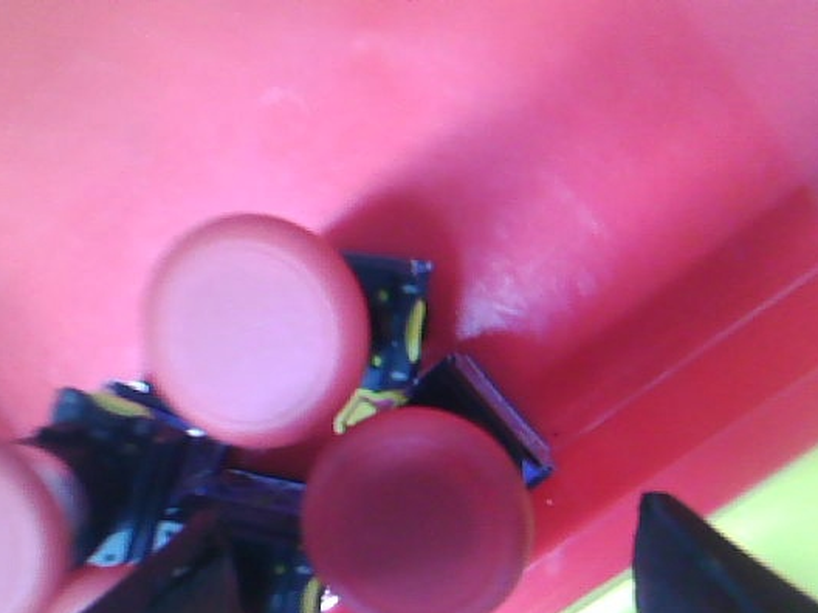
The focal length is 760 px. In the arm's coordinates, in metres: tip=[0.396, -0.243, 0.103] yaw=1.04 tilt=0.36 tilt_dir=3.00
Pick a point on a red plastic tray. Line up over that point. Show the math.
Red plastic tray: at (663, 202)
Spot straight below the gripper: (450, 552)
Error right in the picture ≈ 0.044 m
Error up in the picture ≈ 0.065 m
Picture right, in the arm's axes = (cos(yaw), sin(yaw)) = (cos(1.04), sin(1.04)) = (0.506, 0.862)
Picture up, in the arm's axes = (-sin(yaw), cos(yaw)) = (-0.862, 0.506)
Move = error right × picture right + error up × picture up = 0.044 × (0.506, 0.862) + 0.065 × (-0.862, 0.506) = (-0.034, 0.071) m
Target = tip + move = (0.396, -0.243) + (-0.034, 0.071) = (0.362, -0.172) m
Length of the move = √((-0.034)² + 0.071²) = 0.079 m
Already lined up (within 0.02 m)? 0.079 ≥ 0.02, so no
